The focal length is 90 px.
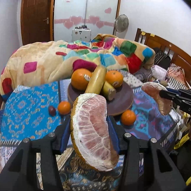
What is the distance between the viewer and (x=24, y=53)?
438 mm

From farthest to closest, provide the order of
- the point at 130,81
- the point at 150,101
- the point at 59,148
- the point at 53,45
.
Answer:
the point at 53,45 → the point at 130,81 → the point at 150,101 → the point at 59,148

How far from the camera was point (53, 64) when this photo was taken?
45.2cm

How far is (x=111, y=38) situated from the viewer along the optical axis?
812 millimetres

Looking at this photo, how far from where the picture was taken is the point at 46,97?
0.24m

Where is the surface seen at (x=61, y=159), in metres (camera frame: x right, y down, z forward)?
(-0.061, 0.121, 0.129)

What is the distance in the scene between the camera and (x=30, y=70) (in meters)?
0.40

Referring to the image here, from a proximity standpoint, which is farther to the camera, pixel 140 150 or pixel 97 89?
pixel 97 89

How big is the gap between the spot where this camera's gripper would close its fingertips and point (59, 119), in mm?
103

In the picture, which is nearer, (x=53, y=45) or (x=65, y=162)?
(x=65, y=162)

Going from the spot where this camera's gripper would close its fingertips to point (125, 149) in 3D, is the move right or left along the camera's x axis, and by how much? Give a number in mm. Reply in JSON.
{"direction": "right", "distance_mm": 33}

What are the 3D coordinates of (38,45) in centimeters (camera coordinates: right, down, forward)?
(-53.8, -48.2, 63.0)

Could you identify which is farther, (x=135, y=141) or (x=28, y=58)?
(x=28, y=58)

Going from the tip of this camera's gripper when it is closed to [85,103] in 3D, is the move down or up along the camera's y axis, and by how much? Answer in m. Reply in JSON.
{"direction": "up", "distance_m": 0.023}

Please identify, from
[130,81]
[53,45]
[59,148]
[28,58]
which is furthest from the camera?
[53,45]

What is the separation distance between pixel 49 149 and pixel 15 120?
8.25 inches

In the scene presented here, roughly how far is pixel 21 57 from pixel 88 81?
1.848 feet

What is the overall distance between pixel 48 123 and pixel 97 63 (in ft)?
1.49

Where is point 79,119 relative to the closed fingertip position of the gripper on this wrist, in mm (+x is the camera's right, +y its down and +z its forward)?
(-11, -7, -32)

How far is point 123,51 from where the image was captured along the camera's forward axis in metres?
0.70

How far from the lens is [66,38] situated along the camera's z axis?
1607 millimetres

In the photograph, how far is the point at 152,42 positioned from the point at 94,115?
1.62 metres

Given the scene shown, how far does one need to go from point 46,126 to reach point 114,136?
0.17 metres

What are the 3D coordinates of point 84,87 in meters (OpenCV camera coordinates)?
(-0.029, -0.023, 0.245)

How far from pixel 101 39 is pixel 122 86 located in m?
0.97

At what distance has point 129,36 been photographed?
60.25 inches

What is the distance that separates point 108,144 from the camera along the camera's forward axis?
9.2 cm
